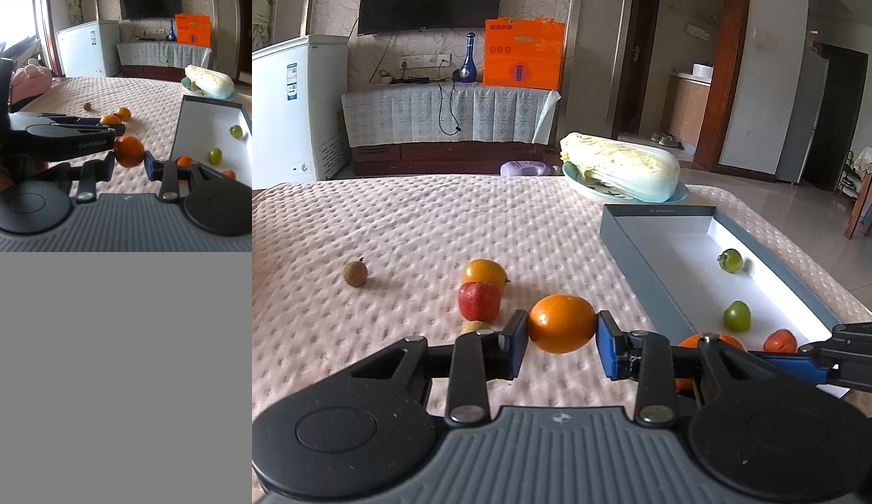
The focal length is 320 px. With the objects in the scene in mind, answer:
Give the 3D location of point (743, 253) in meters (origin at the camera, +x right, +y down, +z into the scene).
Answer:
(0.227, 0.003, 0.356)

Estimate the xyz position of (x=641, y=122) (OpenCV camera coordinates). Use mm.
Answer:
(899, -1448, 3330)

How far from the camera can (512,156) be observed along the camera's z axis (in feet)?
5.643

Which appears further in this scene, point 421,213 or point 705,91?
point 705,91

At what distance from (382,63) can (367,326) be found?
83.32 inches

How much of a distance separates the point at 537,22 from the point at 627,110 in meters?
2.152

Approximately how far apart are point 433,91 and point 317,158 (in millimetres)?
739

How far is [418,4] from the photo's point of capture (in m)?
1.367

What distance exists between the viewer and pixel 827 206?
8.050 feet

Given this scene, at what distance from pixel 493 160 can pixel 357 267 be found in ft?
5.104

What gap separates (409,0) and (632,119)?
8.549 feet

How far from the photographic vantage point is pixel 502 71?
1.466 metres

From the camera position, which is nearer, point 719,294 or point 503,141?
point 719,294

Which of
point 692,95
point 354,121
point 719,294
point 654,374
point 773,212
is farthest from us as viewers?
point 692,95

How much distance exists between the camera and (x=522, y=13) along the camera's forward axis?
160.1 cm

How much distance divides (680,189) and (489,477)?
1.667 feet

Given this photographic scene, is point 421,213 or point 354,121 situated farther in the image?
point 354,121

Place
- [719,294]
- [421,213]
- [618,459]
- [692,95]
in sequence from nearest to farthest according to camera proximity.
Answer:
[618,459] < [719,294] < [421,213] < [692,95]

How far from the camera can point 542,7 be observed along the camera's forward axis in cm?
160.0

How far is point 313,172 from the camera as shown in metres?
1.297

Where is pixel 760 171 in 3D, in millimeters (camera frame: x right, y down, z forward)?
(1913, -764, 2596)

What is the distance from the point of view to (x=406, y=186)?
44.1 cm

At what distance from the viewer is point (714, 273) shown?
1.115 ft
